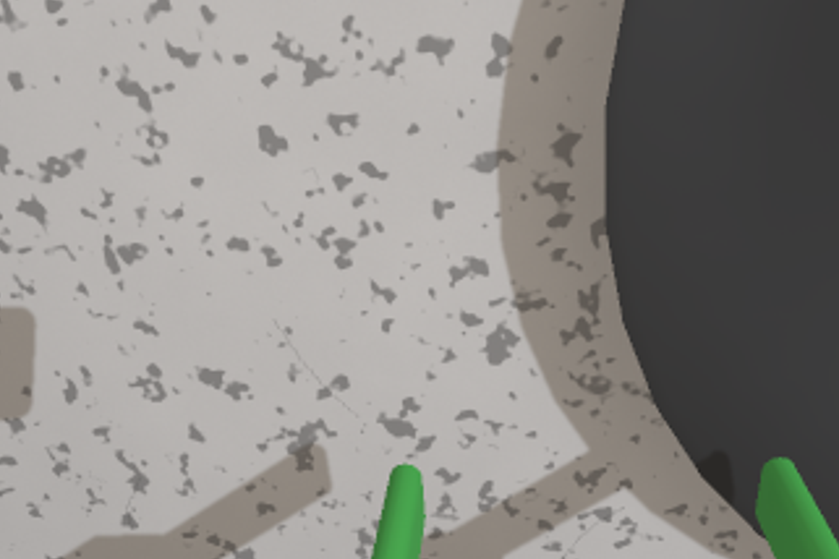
shift to point the jaws at the spot at pixel (x=816, y=495) ... right: 48 mm, down: 10 mm
the spot at pixel (x=816, y=495) observed depth ... 151 mm
